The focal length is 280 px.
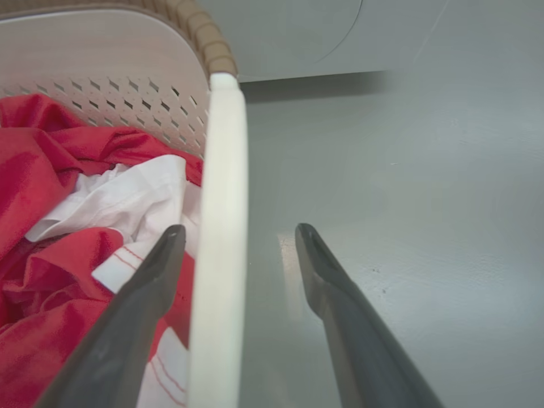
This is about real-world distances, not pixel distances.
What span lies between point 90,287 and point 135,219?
50mm

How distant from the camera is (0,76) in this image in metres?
0.166

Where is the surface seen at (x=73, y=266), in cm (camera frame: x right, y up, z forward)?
(-11.3, -3.6, 14.8)

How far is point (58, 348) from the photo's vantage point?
0.428ft

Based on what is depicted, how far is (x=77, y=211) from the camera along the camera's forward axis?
0.159 meters

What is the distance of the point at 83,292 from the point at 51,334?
0.029 m

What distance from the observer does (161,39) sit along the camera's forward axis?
0.151 metres

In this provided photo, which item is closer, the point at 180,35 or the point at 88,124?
the point at 180,35

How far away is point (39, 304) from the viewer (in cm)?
14.9

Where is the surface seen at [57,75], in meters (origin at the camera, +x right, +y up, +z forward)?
(-0.136, 0.082, 0.170)

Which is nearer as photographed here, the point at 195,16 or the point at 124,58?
the point at 195,16

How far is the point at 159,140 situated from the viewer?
0.674ft

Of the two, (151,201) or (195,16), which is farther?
(151,201)

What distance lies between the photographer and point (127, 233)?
178 mm

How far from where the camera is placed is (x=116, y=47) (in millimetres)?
159

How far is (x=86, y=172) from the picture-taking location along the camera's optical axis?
17.9 cm

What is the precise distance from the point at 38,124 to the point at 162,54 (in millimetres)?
98

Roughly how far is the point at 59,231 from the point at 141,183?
0.056 meters

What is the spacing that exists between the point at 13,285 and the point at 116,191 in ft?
0.251

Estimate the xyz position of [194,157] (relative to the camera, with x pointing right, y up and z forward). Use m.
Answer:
(-0.058, 0.035, 0.211)

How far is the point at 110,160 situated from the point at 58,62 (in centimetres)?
6.5
